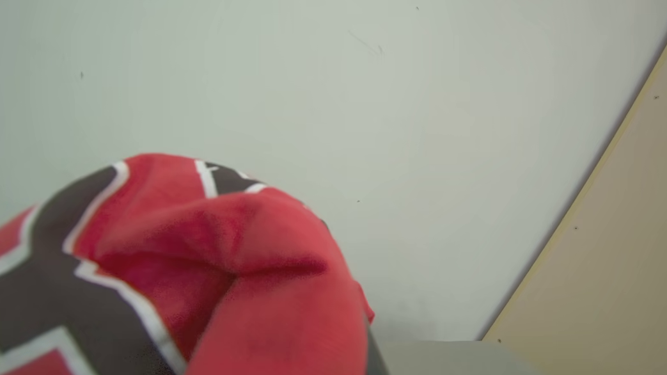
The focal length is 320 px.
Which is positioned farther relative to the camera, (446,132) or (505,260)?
(505,260)

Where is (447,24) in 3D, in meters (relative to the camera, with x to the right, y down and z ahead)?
(0.194, -0.279, 0.562)

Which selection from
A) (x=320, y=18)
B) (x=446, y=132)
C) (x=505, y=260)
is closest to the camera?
(x=320, y=18)

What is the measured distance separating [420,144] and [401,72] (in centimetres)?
13.5

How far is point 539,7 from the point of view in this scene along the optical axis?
579 mm

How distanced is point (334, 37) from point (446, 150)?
29.6 centimetres

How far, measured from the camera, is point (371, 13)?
55.3cm

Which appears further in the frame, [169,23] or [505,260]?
[505,260]

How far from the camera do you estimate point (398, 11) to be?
567mm

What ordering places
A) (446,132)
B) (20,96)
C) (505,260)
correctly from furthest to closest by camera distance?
(505,260)
(446,132)
(20,96)

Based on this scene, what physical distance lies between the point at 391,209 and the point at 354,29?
0.342 m

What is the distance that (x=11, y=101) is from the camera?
37.6 centimetres

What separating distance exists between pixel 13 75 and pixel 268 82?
351 millimetres

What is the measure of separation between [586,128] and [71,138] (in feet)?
3.211

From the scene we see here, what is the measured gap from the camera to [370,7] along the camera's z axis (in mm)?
549

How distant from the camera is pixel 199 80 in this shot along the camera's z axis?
47.2cm

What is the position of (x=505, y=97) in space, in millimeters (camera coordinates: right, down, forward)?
(327, -171, 627)

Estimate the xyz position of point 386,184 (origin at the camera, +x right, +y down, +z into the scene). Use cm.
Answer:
(10.3, -0.5, 62.7)

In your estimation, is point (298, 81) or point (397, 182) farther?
point (397, 182)

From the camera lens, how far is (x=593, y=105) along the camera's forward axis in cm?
69.1

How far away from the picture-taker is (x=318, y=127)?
579 millimetres

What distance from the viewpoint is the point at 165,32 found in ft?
1.430

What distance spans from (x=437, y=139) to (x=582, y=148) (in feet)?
1.218
